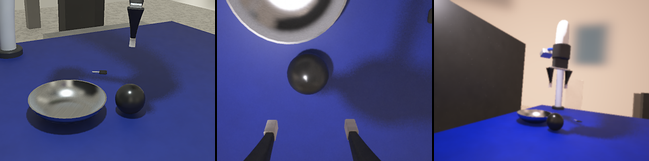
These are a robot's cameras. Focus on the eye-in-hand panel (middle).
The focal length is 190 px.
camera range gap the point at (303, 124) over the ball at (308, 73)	118 millimetres
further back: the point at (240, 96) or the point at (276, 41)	the point at (240, 96)
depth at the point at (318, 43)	310 millimetres
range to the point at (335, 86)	347 millimetres
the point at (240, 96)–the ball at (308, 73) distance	165 millimetres
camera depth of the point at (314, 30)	271 millimetres
